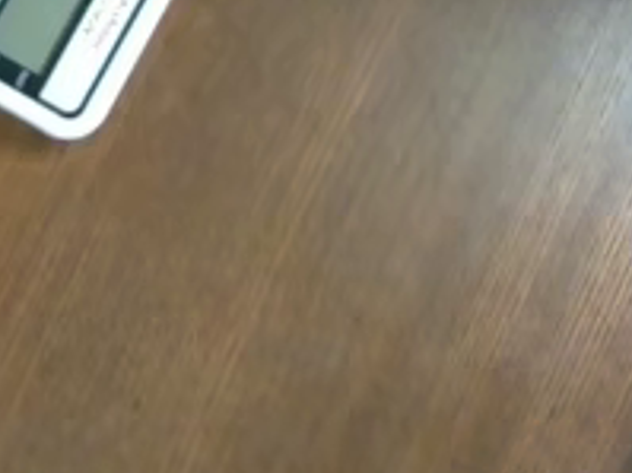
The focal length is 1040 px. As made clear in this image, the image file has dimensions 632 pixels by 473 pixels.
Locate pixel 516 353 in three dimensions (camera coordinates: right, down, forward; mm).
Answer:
(61, 37, 363)

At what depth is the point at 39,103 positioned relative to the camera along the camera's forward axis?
0.993 feet

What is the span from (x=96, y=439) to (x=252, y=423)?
5.0cm

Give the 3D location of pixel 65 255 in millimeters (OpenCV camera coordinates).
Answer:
(-79, 6, 322)

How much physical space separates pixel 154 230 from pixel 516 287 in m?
0.119

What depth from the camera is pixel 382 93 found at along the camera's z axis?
1.149ft

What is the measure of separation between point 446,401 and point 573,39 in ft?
0.413

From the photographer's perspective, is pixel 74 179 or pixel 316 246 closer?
pixel 74 179

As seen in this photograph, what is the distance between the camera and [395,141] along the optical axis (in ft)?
1.153

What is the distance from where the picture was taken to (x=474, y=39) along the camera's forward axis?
359mm

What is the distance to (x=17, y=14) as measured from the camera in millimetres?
299

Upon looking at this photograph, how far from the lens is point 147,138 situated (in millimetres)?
329

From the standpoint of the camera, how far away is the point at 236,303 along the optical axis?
1.105 ft

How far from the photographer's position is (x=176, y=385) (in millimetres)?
332

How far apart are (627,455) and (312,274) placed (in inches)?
4.66

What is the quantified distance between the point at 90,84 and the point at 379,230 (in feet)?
0.347

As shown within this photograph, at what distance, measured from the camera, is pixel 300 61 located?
34.3 cm

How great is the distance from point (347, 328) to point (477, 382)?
0.046 metres

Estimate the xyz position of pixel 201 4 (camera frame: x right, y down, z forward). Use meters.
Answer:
(-0.037, -0.075, 0.334)
